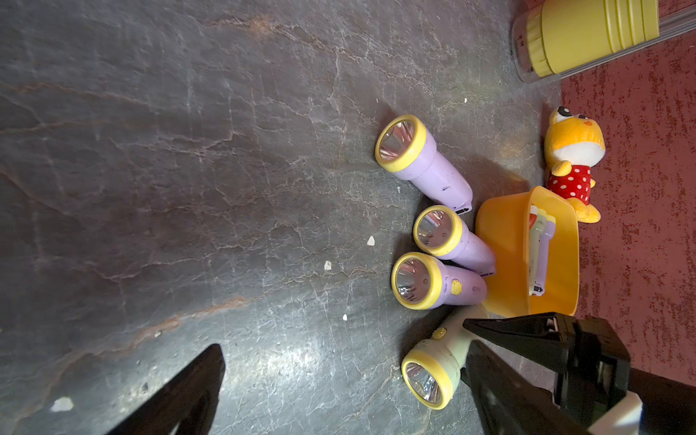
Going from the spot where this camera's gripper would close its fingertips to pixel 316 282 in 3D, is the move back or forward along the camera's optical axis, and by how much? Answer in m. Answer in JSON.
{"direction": "forward", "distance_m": 0.087}

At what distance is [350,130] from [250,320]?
15.3cm

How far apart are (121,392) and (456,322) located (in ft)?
0.866

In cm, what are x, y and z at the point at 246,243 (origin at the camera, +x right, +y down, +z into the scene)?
(-6.2, 1.6, 15.3)

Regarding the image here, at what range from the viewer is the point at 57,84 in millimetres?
107

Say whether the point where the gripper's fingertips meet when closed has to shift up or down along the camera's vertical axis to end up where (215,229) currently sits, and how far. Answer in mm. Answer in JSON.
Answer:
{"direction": "up", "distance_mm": 43}

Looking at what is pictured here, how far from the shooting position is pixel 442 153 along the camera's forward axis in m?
0.289

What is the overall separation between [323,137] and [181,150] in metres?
0.094

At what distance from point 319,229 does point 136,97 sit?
0.125m

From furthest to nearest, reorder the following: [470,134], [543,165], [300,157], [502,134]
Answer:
[543,165]
[502,134]
[470,134]
[300,157]

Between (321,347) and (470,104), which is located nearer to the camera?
(321,347)

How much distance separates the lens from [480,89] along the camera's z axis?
35.3cm

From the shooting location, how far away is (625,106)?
56.5cm

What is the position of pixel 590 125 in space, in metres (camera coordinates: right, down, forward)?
(0.457, -0.157, 0.454)

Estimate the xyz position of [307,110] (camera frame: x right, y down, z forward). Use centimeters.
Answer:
(-2.8, -7.3, 18.2)

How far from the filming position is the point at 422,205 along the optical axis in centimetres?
26.3

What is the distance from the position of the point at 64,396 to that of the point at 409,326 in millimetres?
233

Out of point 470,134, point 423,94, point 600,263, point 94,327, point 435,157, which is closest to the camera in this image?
point 94,327

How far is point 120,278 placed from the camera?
0.117 meters

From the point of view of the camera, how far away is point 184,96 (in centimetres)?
13.5

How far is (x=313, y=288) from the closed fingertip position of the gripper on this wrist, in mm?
88

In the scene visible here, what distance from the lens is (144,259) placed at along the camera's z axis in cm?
12.3

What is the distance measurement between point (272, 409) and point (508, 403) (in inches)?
5.74

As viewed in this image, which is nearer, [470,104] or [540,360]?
[540,360]

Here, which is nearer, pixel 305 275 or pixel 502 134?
pixel 305 275

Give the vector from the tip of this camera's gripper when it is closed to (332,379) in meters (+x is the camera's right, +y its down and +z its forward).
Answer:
(-0.010, 0.067, 0.093)

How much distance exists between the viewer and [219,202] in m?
0.144
